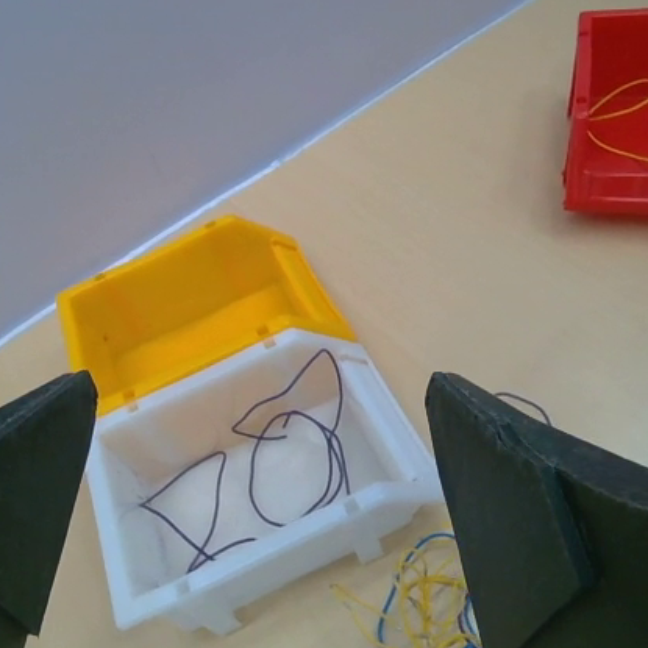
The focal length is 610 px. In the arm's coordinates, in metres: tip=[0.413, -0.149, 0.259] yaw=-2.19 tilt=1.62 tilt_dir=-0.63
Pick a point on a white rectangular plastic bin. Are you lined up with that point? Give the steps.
White rectangular plastic bin: pixel (152, 437)
Where the gripper would land, going straight down: (383, 639)
Error right in the image ≈ -0.125 m
Error up in the image ≈ 0.110 m
Image right, in the arm's axes = (cos(yaw), sin(yaw)) = (cos(-2.19), sin(-2.19)) = (-0.580, -0.814)
Image up, in the arm's axes = (-sin(yaw), cos(yaw)) = (0.814, -0.580)
Move = error right · image right + error up · image up = -0.125 · (-0.580, -0.814) + 0.110 · (0.814, -0.580) = (0.162, 0.038) m
Target = tip + move = (0.413, -0.149) + (0.162, 0.038) = (0.575, -0.111) m
Length of the move = √(0.162² + 0.038²) = 0.166 m
Lined up (within 0.02 m)? 0.166 ≥ 0.02, so no
